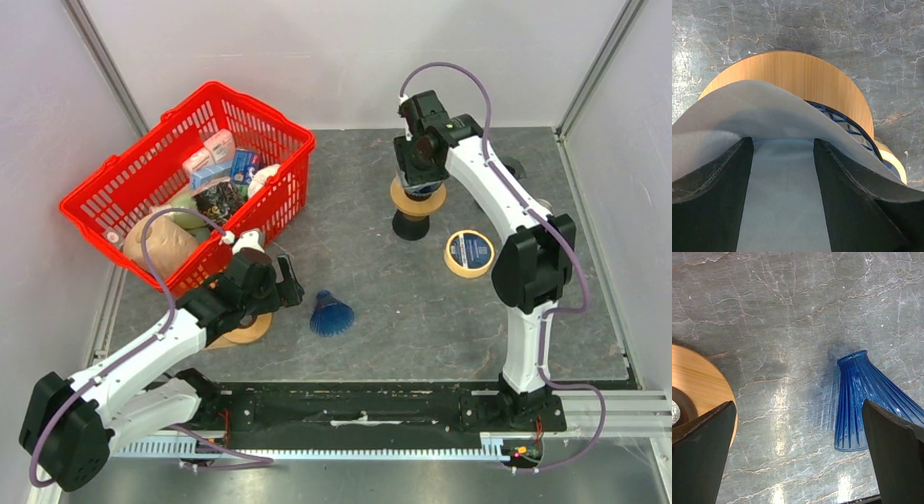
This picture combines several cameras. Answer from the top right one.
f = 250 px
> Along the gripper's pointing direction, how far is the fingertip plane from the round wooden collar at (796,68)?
About 3.0 cm.
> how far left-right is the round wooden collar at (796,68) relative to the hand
0.9 cm to the right.
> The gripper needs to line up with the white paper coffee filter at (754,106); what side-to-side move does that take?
1.3 cm to the left.
